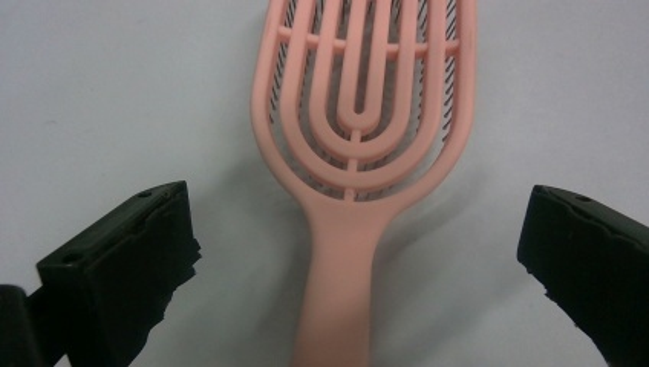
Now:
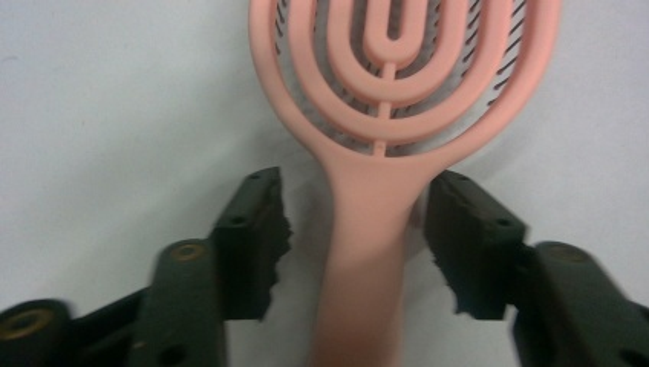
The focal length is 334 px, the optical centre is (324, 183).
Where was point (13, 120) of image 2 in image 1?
[43, 172]
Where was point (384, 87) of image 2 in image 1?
[352, 148]
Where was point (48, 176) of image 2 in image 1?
[65, 220]
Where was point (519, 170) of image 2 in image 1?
[470, 218]
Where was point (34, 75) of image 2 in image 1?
[68, 136]
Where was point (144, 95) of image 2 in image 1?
[159, 153]
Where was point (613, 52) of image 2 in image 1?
[534, 126]
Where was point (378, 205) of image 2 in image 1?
[349, 241]
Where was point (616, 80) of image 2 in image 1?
[539, 147]
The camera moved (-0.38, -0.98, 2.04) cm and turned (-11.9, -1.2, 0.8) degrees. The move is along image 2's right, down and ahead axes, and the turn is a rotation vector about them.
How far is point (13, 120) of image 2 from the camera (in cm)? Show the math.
Same point in image 1: (43, 172)
Lens distortion: small
With the camera's turn undone = (43, 172) rotated by (11.9, 1.2, -0.8) degrees = (47, 106)
Parallax in x = 47 - 13 = 34 px
Pixels from centre = 47 - 324 = -277 px
Depth = (focal length * move right - pixels from centre * move ahead) / parallax = (334 * (-0.38) - (-277) * 2.04) / 34 = (-126.92 - (-565.08)) / 34 = 438.16 / 34 = 12.9 cm
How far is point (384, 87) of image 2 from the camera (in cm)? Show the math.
Same point in image 1: (352, 148)
Lens distortion: small
With the camera's turn undone = (352, 148) rotated by (11.9, 1.2, -0.8) degrees = (359, 75)
Parallax in x = 359 - 384 = -25 px
Pixels from centre = 359 - 324 = 35 px
Depth = (focal length * move right - pixels from centre * move ahead) / parallax = (334 * (-0.38) - 35 * 2.04) / (-25) = (-126.92 - 71.4) / (-25) = -198.32 / (-25) = 7.9 cm
